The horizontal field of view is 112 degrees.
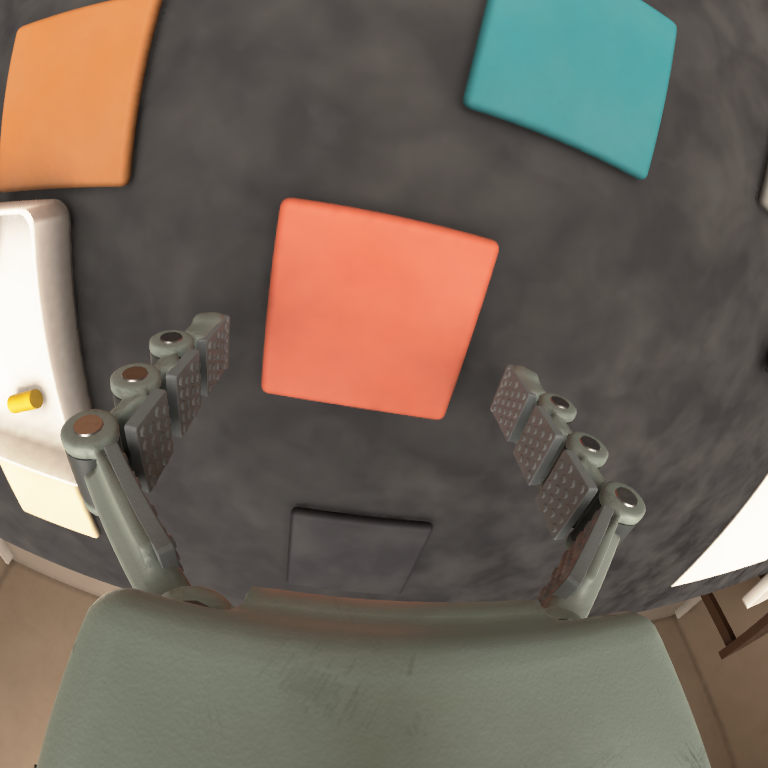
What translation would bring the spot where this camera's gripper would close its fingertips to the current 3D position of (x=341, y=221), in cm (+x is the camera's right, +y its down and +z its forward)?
(-1.0, -5.6, -0.9)

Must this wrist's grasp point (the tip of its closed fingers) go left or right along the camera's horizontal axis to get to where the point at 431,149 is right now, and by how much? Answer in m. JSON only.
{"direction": "right", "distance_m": 0.024}

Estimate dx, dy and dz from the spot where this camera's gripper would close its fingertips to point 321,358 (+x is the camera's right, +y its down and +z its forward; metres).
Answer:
(-0.021, -0.005, 0.021)

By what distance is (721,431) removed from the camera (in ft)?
0.726

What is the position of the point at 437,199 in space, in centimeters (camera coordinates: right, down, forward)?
(2.1, -7.4, 14.5)

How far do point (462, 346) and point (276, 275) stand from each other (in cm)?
8.5

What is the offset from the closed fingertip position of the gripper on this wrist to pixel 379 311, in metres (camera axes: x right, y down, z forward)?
(0.004, -0.024, 0.011)

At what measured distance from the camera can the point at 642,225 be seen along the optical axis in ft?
0.488

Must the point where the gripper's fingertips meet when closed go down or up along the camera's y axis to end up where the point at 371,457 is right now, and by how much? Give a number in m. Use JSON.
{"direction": "down", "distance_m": 0.046}

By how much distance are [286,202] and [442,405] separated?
0.114 meters

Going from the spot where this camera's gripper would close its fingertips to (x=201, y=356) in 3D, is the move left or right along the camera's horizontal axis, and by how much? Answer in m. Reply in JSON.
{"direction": "left", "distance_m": 0.055}

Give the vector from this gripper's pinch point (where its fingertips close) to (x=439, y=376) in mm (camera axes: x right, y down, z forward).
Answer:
(31, 3, 28)

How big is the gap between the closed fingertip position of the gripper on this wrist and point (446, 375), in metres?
0.044

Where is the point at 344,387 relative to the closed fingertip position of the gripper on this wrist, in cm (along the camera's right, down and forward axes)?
(-1.2, 0.8, 2.9)

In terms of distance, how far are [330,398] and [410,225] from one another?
0.279 ft

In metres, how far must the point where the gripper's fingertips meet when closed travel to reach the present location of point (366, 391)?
0.032

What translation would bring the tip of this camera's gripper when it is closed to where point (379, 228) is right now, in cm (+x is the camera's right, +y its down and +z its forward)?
(0.4, -5.3, -0.7)

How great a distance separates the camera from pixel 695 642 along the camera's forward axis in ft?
6.613

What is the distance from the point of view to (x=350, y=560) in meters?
0.248

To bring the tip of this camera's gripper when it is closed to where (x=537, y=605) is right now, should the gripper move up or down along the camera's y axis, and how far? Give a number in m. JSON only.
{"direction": "down", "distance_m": 0.040}
